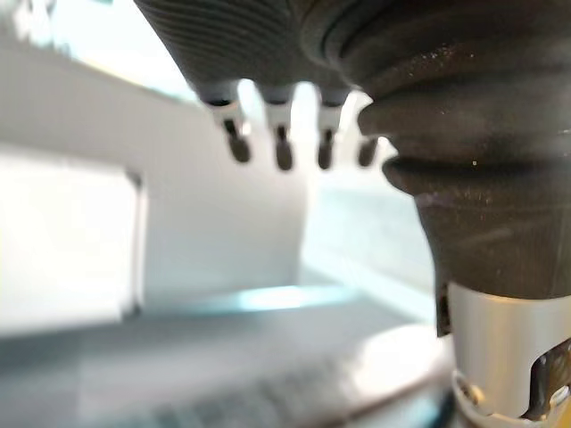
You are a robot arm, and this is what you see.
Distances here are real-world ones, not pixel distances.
The estimated distance from the point at 448,244 to the point at 524,395 is 4 cm.
The estimated distance from the point at 370,95 to the point at 554,332 is 7 cm.
The estimated distance from the point at 489,324 to the point at 492,230 is 3 cm.
From where the picture was taken, the point at 370,95 is about 7 cm away.
